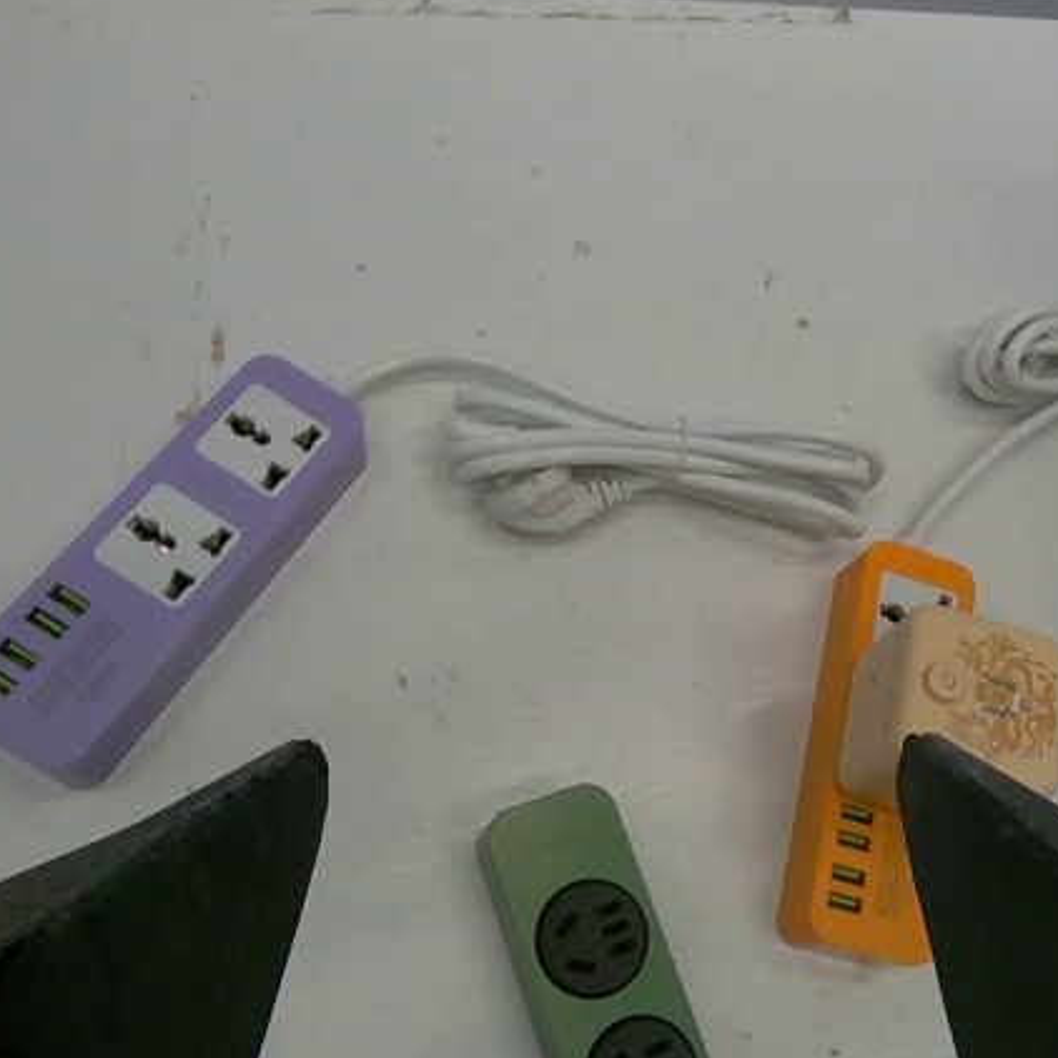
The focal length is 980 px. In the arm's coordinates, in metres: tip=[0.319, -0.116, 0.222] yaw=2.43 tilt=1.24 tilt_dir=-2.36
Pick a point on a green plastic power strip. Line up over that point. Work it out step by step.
Green plastic power strip: pixel (615, 1026)
Spot straight below the gripper: (508, 874)
Error right in the picture ≈ 0.036 m
Error up in the picture ≈ -0.046 m
Picture right, in the arm's axes = (cos(yaw), sin(yaw)) = (cos(2.43), sin(2.43)) = (-0.757, 0.653)
Picture up, in the arm's axes = (-sin(yaw), cos(yaw)) = (-0.653, -0.757)
Move = error right × picture right + error up × picture up = 0.036 × (-0.757, 0.653) + (-0.046) × (-0.653, -0.757) = (0.003, 0.058) m
New position = tip + move = (0.319, -0.116) + (0.003, 0.058) = (0.322, -0.058) m
Distance to move = √(0.003² + 0.058²) = 0.058 m
Already lined up (within 0.02 m)? 0.058 ≥ 0.02, so no
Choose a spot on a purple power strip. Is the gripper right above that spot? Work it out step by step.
Purple power strip: pixel (68, 675)
Spot straight below the gripper: (508, 874)
Error right in the picture ≈ -0.138 m
Error up in the picture ≈ 0.055 m
Picture right, in the arm's axes = (cos(yaw), sin(yaw)) = (cos(2.43), sin(2.43)) = (-0.757, 0.653)
Picture up, in the arm's axes = (-sin(yaw), cos(yaw)) = (-0.653, -0.757)
Move = error right × picture right + error up × picture up = -0.138 × (-0.757, 0.653) + 0.055 × (-0.653, -0.757) = (0.069, -0.132) m
New position = tip + move = (0.319, -0.116) + (0.069, -0.132) = (0.388, -0.248) m
Distance to move = √(0.069² + (-0.132)²) = 0.149 m
Lined up (within 0.02 m)? 0.149 ≥ 0.02, so no
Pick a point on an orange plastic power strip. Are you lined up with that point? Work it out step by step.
Orange plastic power strip: pixel (848, 901)
Spot straight below the gripper: (508, 874)
Error right in the picture ≈ 0.117 m
Error up in the picture ≈ -0.007 m
Picture right, in the arm's axes = (cos(yaw), sin(yaw)) = (cos(2.43), sin(2.43)) = (-0.757, 0.653)
Picture up, in the arm's axes = (-sin(yaw), cos(yaw)) = (-0.653, -0.757)
Move = error right × picture right + error up × picture up = 0.117 × (-0.757, 0.653) + (-0.007) × (-0.653, -0.757) = (-0.084, 0.082) m
New position = tip + move = (0.319, -0.116) + (-0.084, 0.082) = (0.235, -0.034) m
Distance to move = √((-0.084)² + 0.082²) = 0.117 m
Lined up (within 0.02 m)? 0.117 ≥ 0.02, so no
